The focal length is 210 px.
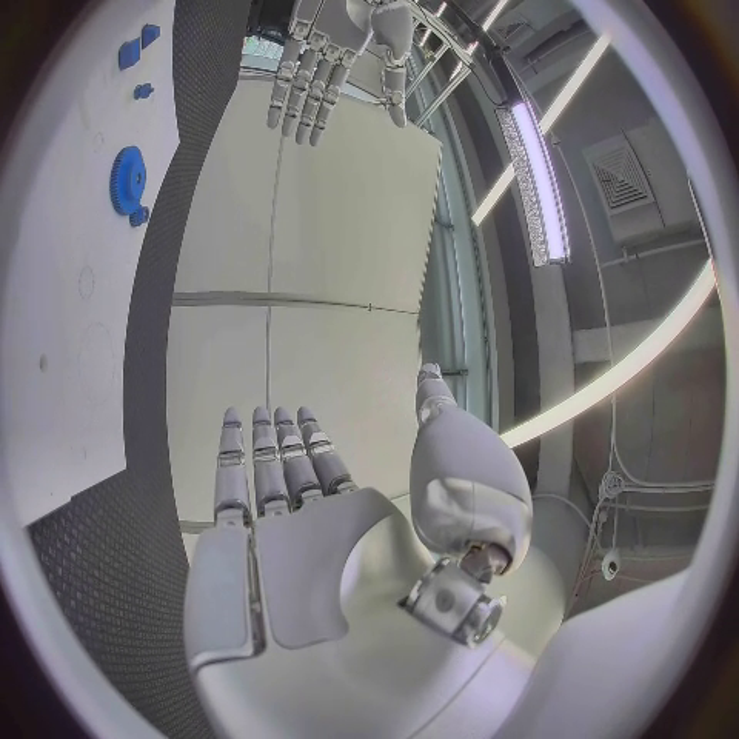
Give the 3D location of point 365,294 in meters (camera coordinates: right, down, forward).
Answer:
(0.018, -0.348, 1.183)

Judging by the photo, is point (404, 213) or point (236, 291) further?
point (404, 213)

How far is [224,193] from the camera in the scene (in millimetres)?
756

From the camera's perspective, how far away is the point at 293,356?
1.01 m

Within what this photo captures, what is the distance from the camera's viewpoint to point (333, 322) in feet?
3.62

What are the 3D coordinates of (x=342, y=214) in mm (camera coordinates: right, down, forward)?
(-108, -668, 1003)

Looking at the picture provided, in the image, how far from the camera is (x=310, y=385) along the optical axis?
1.04 metres

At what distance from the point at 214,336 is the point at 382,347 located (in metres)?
0.91

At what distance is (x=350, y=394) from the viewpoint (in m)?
1.13

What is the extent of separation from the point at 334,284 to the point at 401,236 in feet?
1.58

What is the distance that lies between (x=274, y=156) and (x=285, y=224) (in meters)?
0.32

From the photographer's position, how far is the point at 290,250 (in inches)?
37.97

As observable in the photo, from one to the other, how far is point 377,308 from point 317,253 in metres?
0.44

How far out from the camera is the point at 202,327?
811mm

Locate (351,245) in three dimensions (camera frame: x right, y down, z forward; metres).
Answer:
(-0.060, -0.549, 1.076)

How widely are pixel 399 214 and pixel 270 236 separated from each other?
74.3 centimetres

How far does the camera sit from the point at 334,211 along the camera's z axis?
0.99 meters

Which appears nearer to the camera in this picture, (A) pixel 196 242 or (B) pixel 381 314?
(A) pixel 196 242

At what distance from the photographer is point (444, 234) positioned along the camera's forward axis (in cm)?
201.6

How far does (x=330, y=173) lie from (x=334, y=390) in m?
0.93
